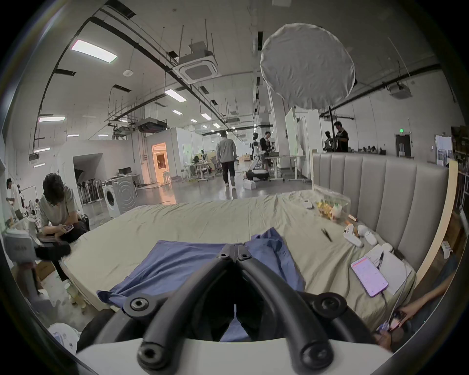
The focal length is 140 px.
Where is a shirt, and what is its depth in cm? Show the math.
Location: (225, 147)
Endpoints: (216, 150), (236, 150)
Apparent size = 236 − 216 = 20 px
Actual size ≈ 56.4 cm
Depth = focal length × actual size / apparent size = 140 × 56.4 / 20 = 394.8 cm
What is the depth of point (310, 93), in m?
0.93
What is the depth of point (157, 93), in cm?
535.8
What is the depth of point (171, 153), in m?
7.01
